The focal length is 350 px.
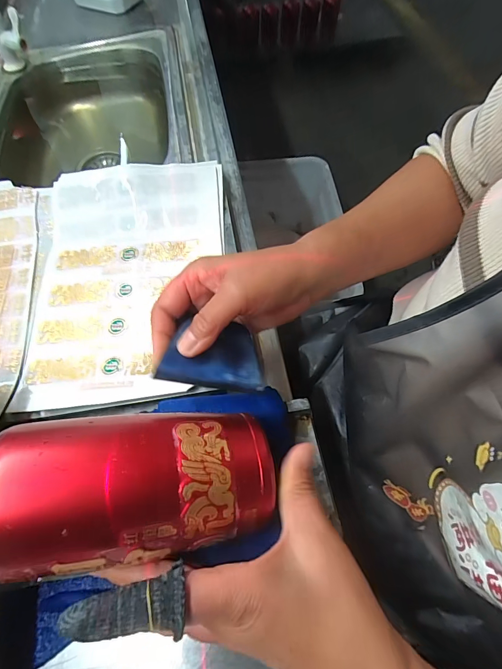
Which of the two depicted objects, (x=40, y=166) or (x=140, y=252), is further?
(x=40, y=166)

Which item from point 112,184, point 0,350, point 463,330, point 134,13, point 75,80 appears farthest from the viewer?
point 134,13

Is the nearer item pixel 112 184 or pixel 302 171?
pixel 112 184

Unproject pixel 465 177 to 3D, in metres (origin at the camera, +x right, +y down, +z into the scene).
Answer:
(0.169, -0.125, 0.298)

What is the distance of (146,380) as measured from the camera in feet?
1.007

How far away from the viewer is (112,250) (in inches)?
15.78

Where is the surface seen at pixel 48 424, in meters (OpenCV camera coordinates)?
(-0.127, 0.056, 0.203)

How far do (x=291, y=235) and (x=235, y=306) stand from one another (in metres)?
1.123

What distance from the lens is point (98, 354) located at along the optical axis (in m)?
0.333

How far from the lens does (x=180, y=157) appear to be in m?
0.488

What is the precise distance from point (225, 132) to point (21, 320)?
37.8 cm

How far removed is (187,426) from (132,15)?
37.50 inches

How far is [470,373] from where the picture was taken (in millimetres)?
198

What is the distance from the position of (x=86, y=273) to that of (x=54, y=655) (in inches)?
13.40

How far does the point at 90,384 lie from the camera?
0.312 meters

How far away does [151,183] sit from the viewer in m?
0.429

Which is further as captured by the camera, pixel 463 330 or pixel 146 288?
pixel 146 288

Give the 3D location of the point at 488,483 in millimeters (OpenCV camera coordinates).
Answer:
(126, 81, 195)

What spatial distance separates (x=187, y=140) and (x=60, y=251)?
237mm

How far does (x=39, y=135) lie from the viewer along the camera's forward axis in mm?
742

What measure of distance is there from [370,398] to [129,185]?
37.7cm

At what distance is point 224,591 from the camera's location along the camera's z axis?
0.164m

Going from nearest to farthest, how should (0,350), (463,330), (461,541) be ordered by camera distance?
(463,330) < (461,541) < (0,350)
